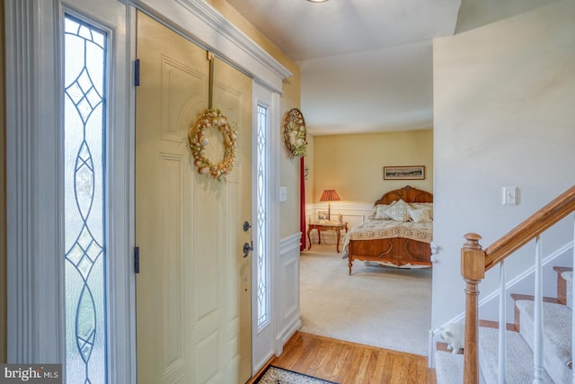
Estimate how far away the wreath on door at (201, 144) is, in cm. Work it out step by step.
Opposite edges: (213, 108), (213, 178)
Physical size ≈ 37.1 cm
Size in pixels = 178 − 108 = 70 px
Focal length ≈ 300 px
Distance from the camera = focal length × physical size / size in pixels = 300 × 37.1 / 70 = 159.0 cm
